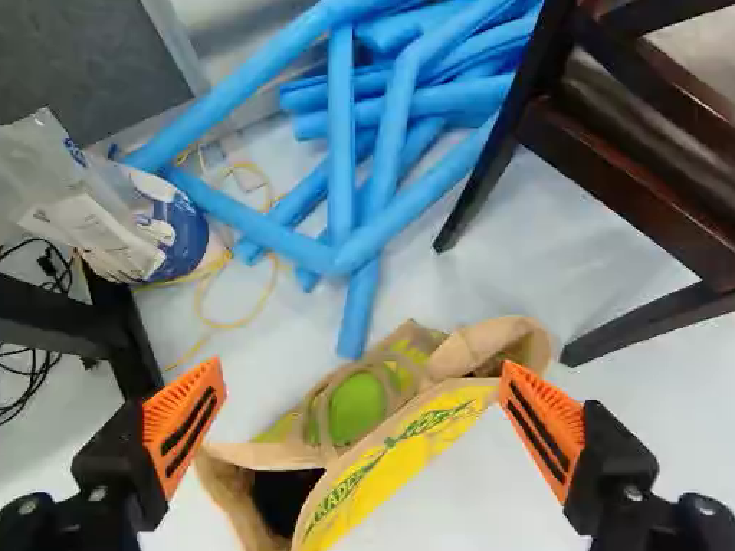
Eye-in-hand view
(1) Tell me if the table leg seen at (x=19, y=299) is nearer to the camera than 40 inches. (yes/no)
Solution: Yes
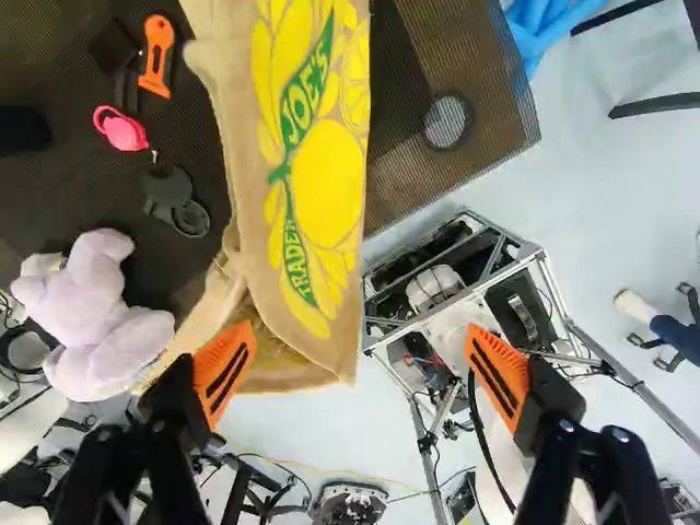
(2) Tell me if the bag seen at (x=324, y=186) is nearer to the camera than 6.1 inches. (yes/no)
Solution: No
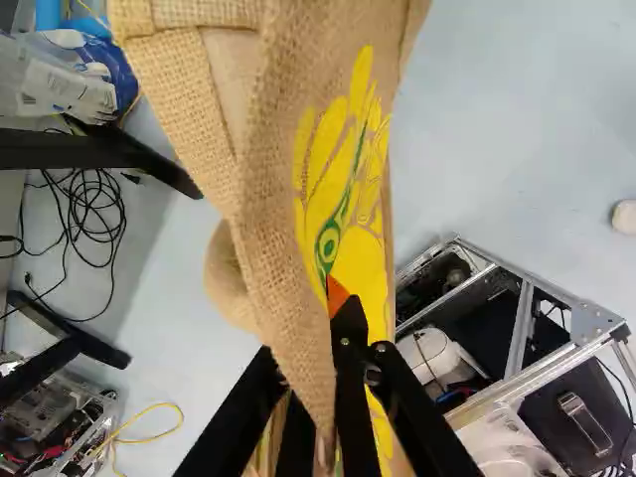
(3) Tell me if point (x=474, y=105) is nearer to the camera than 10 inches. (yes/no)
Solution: No
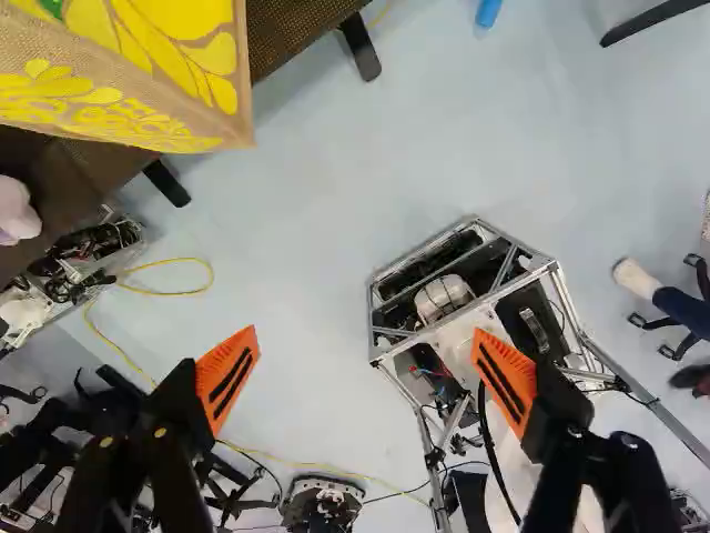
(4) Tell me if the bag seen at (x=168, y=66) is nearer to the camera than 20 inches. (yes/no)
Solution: Yes
